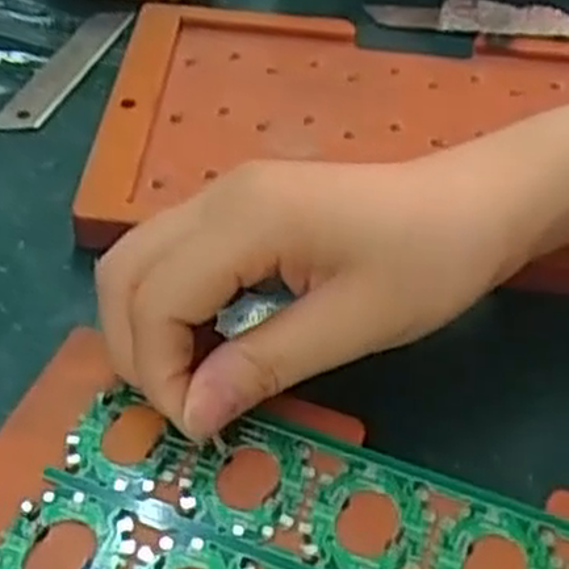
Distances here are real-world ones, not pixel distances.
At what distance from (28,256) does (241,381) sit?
0.113 meters

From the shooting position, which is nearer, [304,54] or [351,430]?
[351,430]

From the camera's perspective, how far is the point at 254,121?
15.29 inches

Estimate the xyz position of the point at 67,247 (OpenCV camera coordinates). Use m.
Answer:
(-0.076, -0.013, 0.352)

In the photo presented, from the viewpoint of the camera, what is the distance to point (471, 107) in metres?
0.409

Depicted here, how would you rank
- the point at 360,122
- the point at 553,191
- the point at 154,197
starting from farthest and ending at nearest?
the point at 360,122 > the point at 154,197 > the point at 553,191

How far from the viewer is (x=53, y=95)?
0.405 m

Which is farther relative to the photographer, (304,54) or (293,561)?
(304,54)

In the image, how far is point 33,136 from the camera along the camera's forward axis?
38.8 cm

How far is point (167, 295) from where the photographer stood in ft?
0.858

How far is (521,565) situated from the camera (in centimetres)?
26.2

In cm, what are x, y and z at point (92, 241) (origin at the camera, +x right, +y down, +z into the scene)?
(-6.6, -1.5, 34.7)

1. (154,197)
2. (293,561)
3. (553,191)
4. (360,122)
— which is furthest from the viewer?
(360,122)

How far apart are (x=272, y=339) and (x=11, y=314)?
0.335 ft

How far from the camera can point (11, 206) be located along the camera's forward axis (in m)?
0.361

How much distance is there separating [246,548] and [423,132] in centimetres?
19.5

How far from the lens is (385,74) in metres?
0.417

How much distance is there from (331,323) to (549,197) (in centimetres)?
7.5

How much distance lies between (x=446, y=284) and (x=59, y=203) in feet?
0.531

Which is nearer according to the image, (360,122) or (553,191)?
(553,191)

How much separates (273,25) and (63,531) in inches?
9.66

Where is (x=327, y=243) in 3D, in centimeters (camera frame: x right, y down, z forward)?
(1.2, -1.1, 26.7)

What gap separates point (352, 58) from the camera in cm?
42.0
